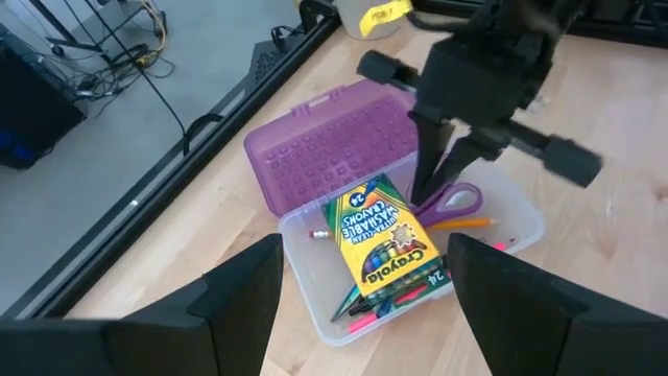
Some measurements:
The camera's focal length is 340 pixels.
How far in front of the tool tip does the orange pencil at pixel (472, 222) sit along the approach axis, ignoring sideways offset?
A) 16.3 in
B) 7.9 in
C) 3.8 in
B) 7.9 in

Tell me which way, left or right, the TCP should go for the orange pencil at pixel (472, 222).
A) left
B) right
B) right

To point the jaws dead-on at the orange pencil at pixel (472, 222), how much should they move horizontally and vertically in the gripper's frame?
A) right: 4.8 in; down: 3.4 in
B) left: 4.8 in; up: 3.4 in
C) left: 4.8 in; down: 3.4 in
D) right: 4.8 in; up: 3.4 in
A) right: 4.8 in; down: 3.4 in

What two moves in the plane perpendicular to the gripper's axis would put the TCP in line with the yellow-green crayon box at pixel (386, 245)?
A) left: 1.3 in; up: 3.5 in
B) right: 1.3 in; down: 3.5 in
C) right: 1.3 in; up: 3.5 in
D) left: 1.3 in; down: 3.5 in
B) right: 1.3 in; down: 3.5 in

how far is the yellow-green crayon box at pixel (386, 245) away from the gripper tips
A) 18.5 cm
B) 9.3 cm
A) 18.5 cm

